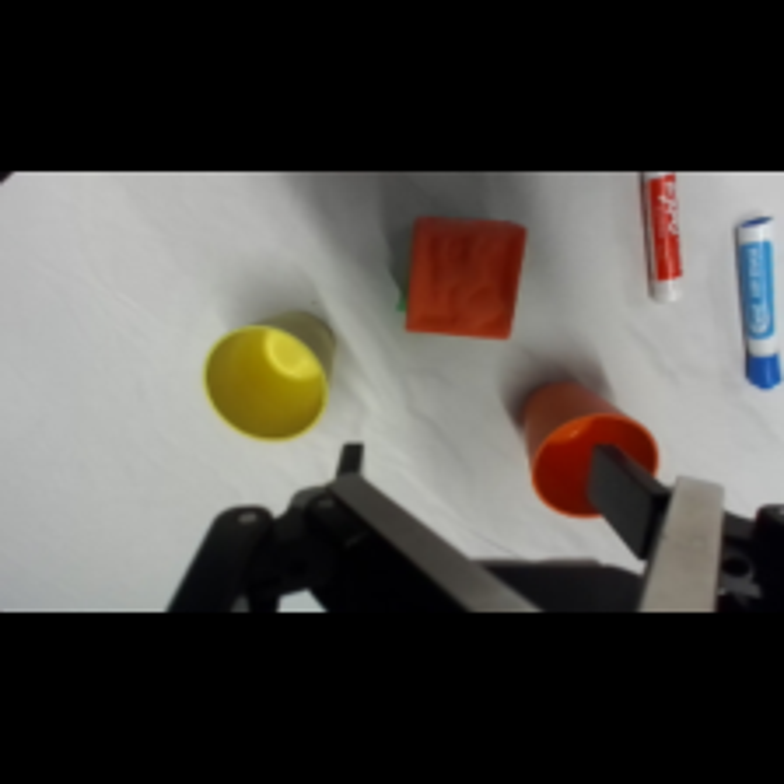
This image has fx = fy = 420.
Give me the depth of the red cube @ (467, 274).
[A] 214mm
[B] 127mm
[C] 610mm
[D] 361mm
A
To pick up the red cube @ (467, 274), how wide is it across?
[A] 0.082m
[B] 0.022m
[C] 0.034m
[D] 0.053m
D
